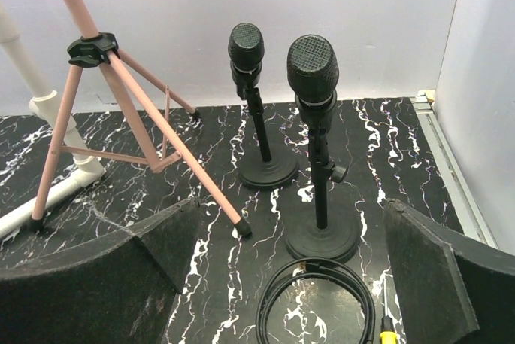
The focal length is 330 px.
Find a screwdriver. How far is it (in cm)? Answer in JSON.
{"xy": [386, 319], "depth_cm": 38.9}
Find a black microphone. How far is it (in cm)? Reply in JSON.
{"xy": [311, 63], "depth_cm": 25.1}
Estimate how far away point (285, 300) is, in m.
0.422
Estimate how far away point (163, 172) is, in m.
0.616
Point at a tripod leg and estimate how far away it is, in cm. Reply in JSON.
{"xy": [243, 227], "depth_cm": 48.9}
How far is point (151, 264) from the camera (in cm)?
10.2
